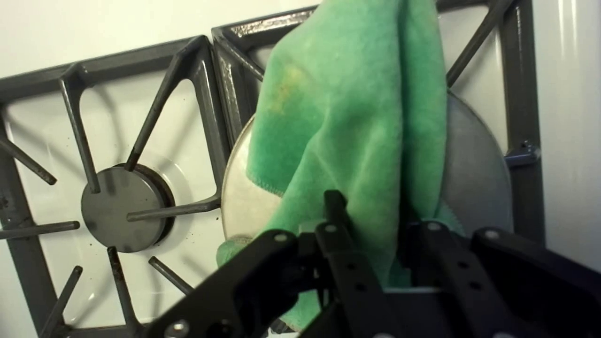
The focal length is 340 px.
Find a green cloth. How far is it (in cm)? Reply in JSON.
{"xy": [351, 107], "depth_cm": 13.9}
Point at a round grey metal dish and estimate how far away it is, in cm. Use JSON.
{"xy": [476, 183], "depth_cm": 17.4}
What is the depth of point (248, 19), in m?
0.272
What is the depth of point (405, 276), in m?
0.148
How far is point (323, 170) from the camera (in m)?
0.158
